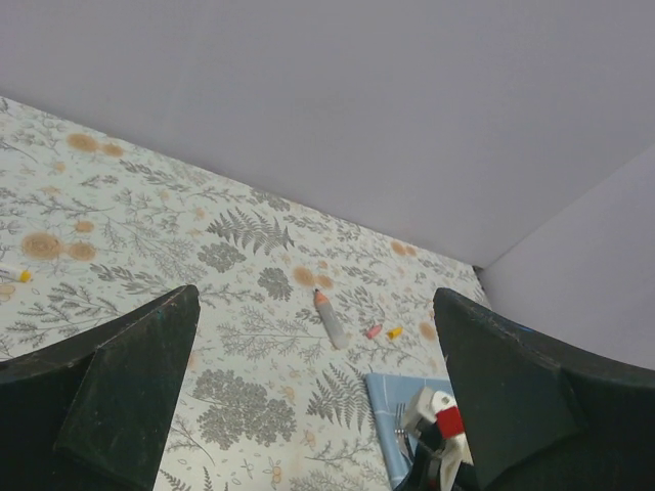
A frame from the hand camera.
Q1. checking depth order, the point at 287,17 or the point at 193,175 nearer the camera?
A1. the point at 287,17

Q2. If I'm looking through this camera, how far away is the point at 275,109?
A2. roughly 64 cm

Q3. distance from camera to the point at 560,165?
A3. roughly 80 cm

